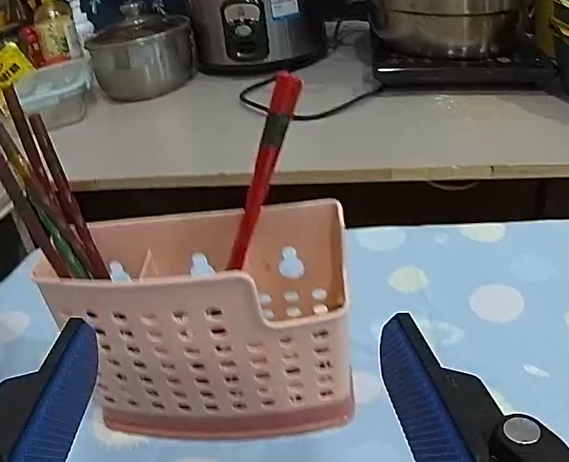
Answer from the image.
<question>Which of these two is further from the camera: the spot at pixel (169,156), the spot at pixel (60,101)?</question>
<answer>The spot at pixel (60,101) is further away.</answer>
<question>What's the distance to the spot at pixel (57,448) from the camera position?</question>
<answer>Depth: 0.086 meters.</answer>
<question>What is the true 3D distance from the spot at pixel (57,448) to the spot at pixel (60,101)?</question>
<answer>Looks like 0.770 meters.</answer>
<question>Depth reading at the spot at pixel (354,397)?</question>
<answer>0.366 meters or so.</answer>
